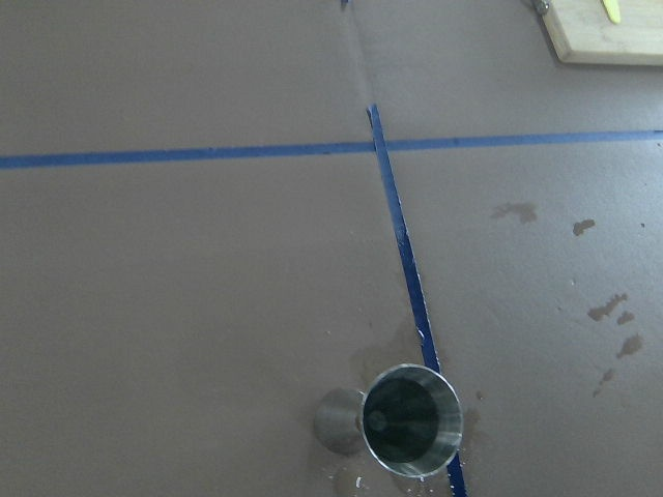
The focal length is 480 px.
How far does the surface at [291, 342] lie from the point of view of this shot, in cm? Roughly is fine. 33 centimeters
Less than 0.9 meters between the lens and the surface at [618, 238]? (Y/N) Y
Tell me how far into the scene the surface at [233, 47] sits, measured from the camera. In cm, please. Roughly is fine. 40 centimeters
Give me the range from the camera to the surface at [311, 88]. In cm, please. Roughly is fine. 40 centimeters
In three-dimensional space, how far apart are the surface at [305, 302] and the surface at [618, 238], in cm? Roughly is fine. 29 centimeters
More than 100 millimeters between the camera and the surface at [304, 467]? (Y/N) Y
